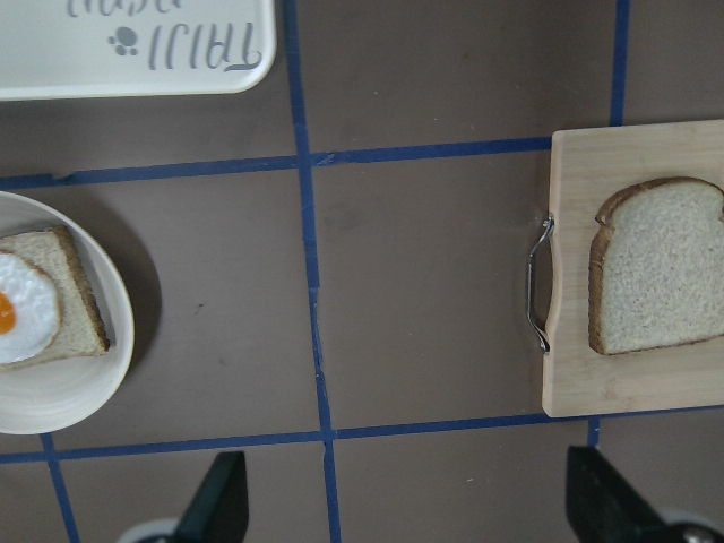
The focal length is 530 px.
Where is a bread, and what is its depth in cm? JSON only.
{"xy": [657, 248], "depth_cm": 39.3}
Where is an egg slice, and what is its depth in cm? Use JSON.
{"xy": [28, 294], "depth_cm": 39.6}
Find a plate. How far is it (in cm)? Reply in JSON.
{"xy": [46, 396], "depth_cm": 44.3}
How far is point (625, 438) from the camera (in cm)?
46.9
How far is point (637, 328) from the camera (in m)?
0.412
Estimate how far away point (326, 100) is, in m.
0.384
